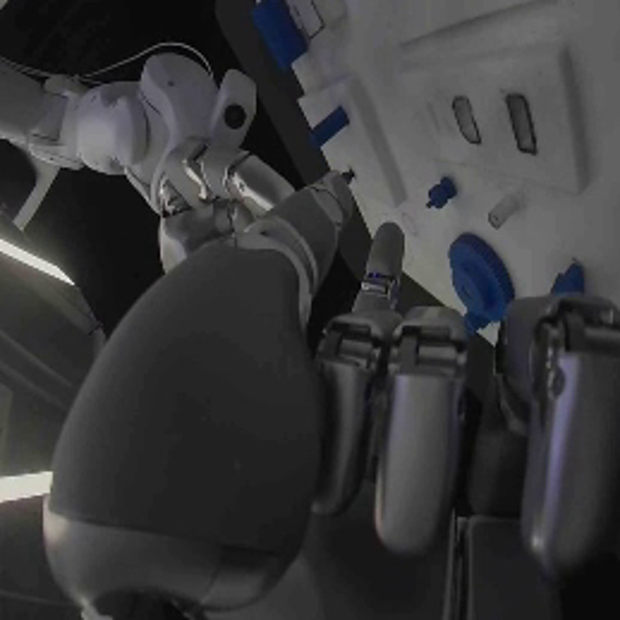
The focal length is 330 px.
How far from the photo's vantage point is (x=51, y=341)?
5.674ft

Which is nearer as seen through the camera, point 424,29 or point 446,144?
point 424,29

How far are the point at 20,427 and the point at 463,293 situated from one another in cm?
228.5

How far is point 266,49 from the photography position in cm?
39.6

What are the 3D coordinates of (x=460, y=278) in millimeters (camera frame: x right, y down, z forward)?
(114, -17, 230)

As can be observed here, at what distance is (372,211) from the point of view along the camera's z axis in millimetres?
391

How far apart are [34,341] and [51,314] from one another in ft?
0.719

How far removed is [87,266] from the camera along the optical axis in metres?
1.009

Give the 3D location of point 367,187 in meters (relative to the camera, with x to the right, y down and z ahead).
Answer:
(0.060, -0.099, 0.320)

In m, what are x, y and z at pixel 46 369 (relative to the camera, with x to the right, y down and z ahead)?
(-1.661, 0.338, 1.628)

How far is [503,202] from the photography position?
0.160 m

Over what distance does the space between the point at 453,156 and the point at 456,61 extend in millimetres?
51

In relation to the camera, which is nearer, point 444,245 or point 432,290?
point 444,245

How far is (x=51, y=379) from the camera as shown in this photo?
1.644m

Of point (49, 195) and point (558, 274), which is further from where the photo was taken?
point (49, 195)

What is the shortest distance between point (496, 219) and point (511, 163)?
0.095 feet

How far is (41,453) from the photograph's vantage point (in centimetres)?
150.1

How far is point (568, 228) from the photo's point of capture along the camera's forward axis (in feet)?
0.429

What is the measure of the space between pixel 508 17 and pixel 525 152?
49 mm

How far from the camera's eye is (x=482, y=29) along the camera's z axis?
113 mm

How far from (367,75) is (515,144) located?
13.8 cm

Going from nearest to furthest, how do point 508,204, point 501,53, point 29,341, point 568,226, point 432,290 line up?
point 501,53 → point 568,226 → point 508,204 → point 432,290 → point 29,341

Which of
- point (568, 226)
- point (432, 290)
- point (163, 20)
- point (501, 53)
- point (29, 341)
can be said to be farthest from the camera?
point (29, 341)
